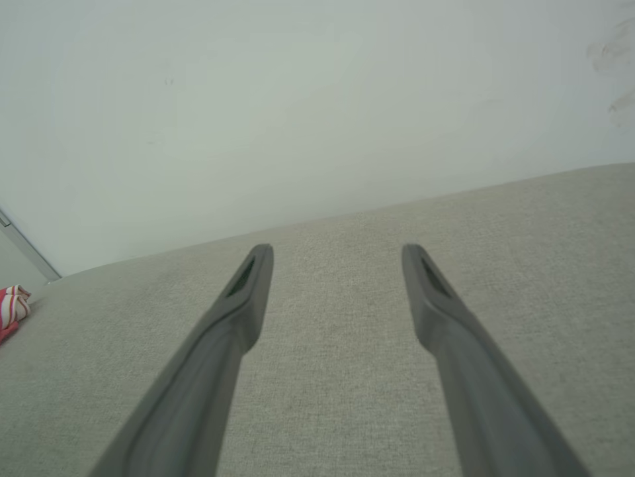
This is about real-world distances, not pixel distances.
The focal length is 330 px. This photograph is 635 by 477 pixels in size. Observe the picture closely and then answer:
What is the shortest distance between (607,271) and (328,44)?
1.628ft

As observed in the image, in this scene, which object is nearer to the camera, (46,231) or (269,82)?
(269,82)

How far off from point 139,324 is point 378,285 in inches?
11.33

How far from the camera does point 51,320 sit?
0.48 m

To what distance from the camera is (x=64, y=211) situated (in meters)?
0.83

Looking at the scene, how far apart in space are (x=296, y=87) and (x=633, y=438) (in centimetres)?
59.6

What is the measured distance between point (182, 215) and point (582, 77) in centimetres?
82.2

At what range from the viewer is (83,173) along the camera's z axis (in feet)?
2.47

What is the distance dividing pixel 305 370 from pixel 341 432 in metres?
0.06

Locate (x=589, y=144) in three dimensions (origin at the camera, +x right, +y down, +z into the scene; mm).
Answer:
(478, -166, 531)

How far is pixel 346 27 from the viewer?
19.99 inches

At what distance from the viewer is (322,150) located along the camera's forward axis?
622 mm

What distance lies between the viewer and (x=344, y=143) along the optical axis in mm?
608

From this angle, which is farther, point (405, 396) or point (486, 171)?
point (486, 171)

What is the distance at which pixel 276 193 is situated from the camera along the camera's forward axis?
27.26 inches

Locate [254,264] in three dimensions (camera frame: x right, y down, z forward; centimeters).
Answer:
(-1.9, 0.8, 9.8)

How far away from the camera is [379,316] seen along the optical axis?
28.3 cm

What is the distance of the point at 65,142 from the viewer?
71.5cm

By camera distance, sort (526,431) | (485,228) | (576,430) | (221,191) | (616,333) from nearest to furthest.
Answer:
(526,431)
(576,430)
(616,333)
(485,228)
(221,191)

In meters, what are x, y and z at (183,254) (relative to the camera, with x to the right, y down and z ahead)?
(-0.225, 0.026, 0.550)

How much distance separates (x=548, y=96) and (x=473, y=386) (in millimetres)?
625

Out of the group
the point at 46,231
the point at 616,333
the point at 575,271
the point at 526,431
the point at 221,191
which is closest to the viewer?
the point at 526,431

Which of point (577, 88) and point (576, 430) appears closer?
point (576, 430)
